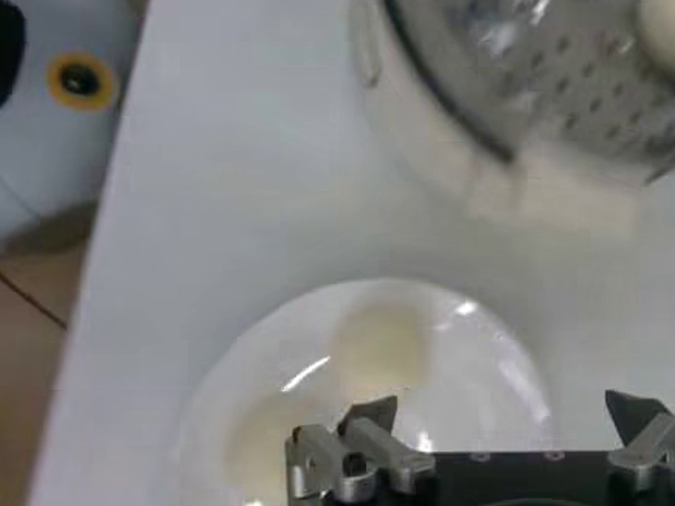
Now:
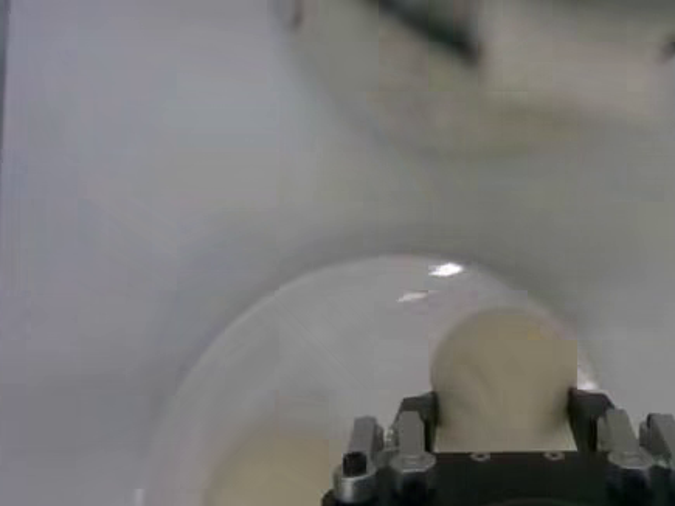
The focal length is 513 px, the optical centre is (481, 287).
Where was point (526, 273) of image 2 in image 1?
[510, 311]
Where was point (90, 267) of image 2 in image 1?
[162, 243]
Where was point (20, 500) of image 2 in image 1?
[75, 421]
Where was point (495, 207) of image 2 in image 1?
[496, 252]
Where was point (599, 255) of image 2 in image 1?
[572, 306]
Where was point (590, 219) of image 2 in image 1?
[570, 275]
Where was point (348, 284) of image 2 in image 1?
[368, 296]
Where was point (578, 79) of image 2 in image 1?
[580, 205]
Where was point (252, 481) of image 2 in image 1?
[259, 440]
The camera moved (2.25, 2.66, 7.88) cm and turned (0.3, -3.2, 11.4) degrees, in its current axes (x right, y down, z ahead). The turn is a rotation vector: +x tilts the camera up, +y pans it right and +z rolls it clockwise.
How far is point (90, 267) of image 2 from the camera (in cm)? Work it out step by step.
Match in image 1: (162, 243)
Lens distortion: small
Without the rotation = (162, 243) rotated by (-0.3, 3.2, -11.4) degrees = (198, 306)
Parallax in x = 198 - 90 = 108 px
Pixels from centre = 198 - 481 = -283 px
Depth = (focal length * move right - pixels from centre * move ahead) / parallax = (513 * 2.25 - (-283) * 7.88) / 108 = (1154.25 - (-2230.04)) / 108 = 3384.29 / 108 = 31.3 cm
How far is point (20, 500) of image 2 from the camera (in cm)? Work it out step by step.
Match in image 1: (75, 421)
Lens distortion: too large to triangulate
Depth ≈ 28.9 cm
